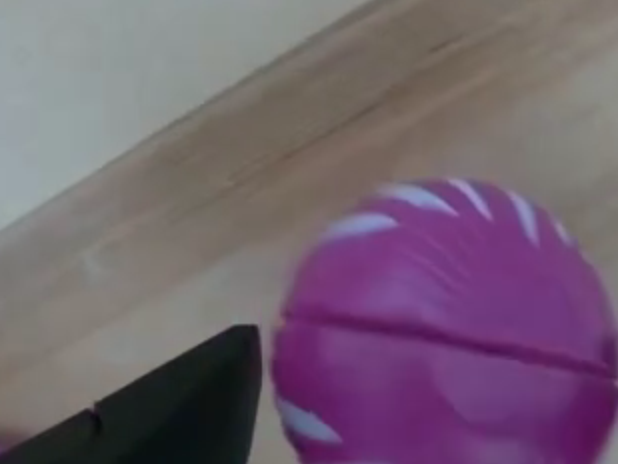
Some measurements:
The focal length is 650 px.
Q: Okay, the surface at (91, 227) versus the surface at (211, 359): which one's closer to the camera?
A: the surface at (211, 359)
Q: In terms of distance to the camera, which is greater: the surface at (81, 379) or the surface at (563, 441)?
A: the surface at (81, 379)
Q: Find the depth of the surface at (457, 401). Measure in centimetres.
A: approx. 8 centimetres
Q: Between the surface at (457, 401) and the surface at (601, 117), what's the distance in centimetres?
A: approx. 6 centimetres
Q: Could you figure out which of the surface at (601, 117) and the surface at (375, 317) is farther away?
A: the surface at (601, 117)
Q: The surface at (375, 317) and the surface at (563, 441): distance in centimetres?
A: approx. 3 centimetres
